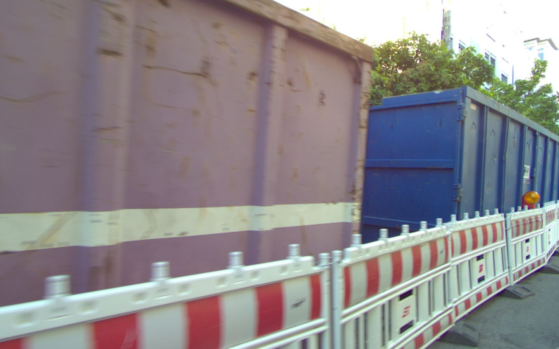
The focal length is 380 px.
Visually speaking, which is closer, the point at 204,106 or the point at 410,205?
the point at 204,106

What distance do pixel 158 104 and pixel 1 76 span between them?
641mm

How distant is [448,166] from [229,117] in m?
3.38

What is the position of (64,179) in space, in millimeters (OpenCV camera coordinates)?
(-943, 19, 1571)

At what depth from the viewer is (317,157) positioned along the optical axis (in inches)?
109

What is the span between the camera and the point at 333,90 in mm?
2841

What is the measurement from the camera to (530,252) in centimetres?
628

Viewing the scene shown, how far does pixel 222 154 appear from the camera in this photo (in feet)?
6.98

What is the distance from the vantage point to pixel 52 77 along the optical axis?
1503 mm

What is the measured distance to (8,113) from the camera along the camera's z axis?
1.42 m

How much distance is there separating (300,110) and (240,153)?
58cm

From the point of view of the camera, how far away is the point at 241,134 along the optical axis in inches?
88.7

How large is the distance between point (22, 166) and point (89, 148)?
0.27 meters

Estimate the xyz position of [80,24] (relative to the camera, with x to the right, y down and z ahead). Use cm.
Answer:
(-84, -61, 153)

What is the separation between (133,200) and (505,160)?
564 centimetres

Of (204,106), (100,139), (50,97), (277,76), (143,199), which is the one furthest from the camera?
(277,76)

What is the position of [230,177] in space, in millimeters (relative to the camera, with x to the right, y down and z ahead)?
(-293, 15, 2232)

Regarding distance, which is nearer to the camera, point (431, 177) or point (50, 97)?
point (50, 97)

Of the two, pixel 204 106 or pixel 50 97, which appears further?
pixel 204 106

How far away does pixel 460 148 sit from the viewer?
4524 millimetres

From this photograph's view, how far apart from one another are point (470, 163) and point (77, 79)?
4498 millimetres

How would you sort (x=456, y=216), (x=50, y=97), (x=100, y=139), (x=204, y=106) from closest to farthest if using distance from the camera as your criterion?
(x=50, y=97) < (x=100, y=139) < (x=204, y=106) < (x=456, y=216)

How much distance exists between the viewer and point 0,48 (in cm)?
136
